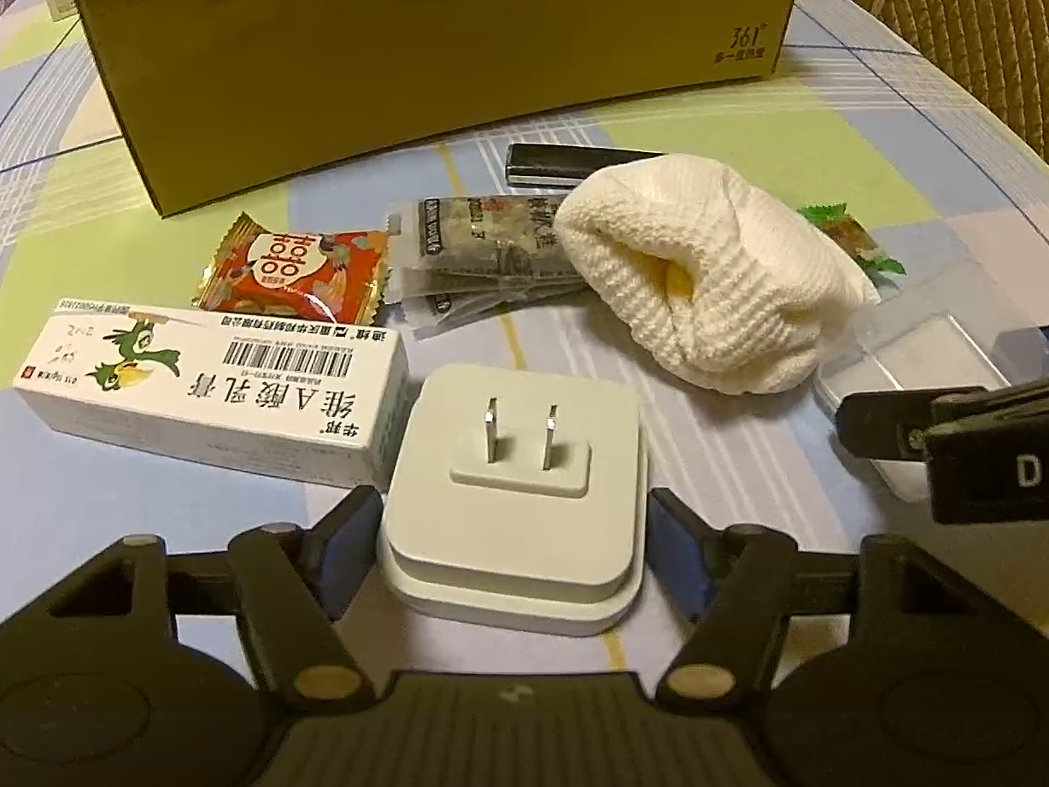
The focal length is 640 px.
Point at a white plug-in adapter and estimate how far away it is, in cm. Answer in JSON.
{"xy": [515, 506], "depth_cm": 13.5}
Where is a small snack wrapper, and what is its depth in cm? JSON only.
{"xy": [330, 278], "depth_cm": 20.3}
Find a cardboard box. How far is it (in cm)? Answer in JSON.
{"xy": [292, 1], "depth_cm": 19.8}
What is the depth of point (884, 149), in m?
0.296
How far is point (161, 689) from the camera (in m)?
0.053
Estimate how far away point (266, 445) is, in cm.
15.8
